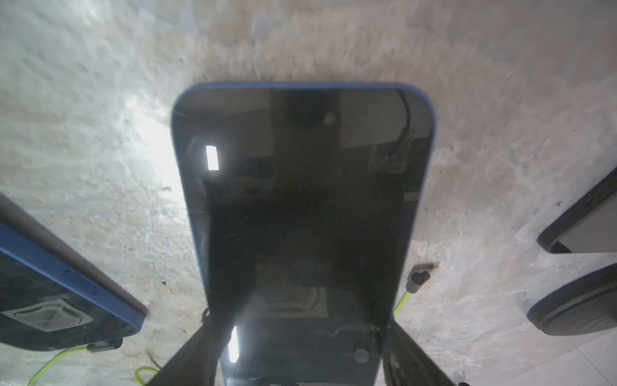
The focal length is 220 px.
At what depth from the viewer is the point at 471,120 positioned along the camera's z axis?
0.241 ft

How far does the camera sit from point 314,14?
0.05m

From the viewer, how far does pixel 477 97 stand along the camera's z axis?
6.8 centimetres

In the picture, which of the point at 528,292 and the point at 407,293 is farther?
the point at 528,292

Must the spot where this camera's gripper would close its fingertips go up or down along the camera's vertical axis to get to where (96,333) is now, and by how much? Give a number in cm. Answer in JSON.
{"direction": "down", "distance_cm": 2.0}

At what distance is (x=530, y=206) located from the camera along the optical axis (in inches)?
4.16

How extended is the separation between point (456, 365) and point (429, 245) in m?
0.34

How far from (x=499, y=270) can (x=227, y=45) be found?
194 mm

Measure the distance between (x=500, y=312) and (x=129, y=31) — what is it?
0.30 m

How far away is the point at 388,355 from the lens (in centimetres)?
7.9

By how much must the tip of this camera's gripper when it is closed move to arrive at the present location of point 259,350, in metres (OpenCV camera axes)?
(-0.018, 0.010, -0.002)

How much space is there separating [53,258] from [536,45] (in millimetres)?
181

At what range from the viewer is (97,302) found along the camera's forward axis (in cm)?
10.3

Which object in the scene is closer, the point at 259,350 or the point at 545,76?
the point at 545,76

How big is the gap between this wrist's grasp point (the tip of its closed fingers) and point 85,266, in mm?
101

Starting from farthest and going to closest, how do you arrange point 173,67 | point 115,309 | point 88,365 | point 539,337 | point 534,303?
point 539,337 > point 534,303 > point 88,365 > point 115,309 > point 173,67

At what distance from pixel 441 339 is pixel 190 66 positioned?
0.989ft

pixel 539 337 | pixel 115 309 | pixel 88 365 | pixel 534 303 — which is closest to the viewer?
pixel 115 309

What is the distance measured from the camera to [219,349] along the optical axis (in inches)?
3.45

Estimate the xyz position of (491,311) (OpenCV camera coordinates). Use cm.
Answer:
(17.1, 9.4, 19.4)

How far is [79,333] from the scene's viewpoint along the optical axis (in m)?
0.12

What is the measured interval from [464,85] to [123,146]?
106mm

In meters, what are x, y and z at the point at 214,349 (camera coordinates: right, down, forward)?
(-0.033, 0.053, 0.081)

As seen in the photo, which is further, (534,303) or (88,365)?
(534,303)

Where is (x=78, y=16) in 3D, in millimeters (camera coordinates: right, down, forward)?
(-49, -38, 47)

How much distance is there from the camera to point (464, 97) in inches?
2.67

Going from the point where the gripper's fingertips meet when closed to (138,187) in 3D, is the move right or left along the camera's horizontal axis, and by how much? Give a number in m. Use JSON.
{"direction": "left", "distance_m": 0.057}
